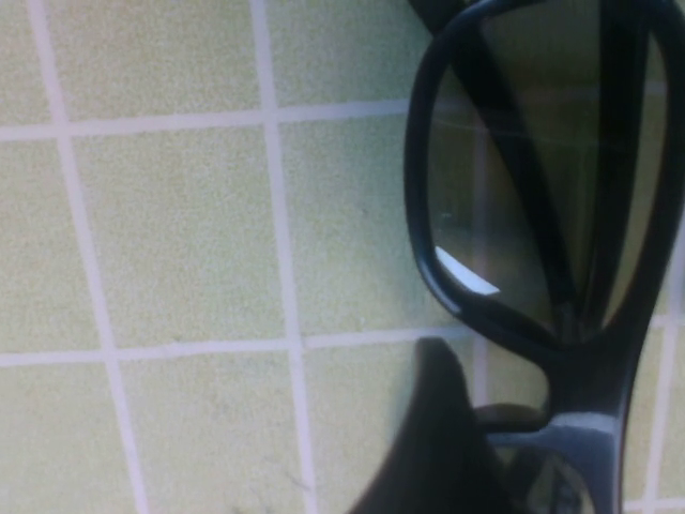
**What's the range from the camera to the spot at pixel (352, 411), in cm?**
16.1 cm

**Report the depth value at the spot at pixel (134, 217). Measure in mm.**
148 mm

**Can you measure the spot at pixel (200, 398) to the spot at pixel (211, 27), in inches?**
3.4 in

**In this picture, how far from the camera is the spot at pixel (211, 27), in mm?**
135 mm

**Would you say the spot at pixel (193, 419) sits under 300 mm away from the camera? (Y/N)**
Y

